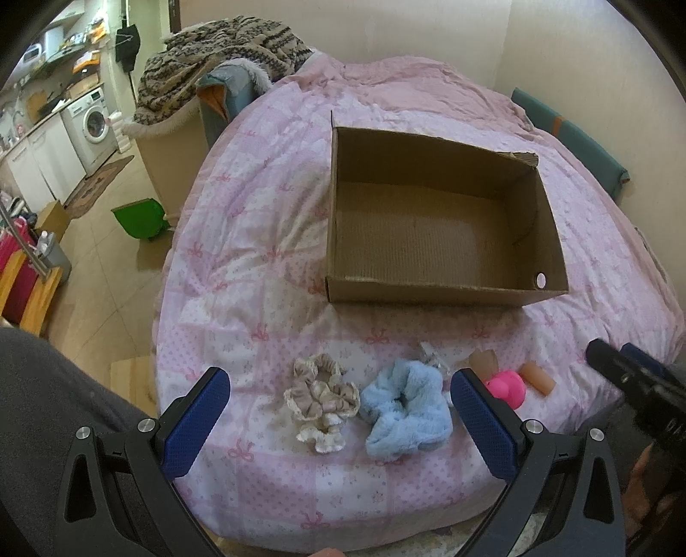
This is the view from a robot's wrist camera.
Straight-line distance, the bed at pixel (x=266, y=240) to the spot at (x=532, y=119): 61.8 inches.
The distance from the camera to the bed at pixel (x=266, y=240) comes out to 13.7 inches.
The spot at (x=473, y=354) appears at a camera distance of 10.4 inches.
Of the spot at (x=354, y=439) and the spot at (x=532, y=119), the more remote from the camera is the spot at (x=532, y=119).
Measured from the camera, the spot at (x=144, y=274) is 34.6 inches away.
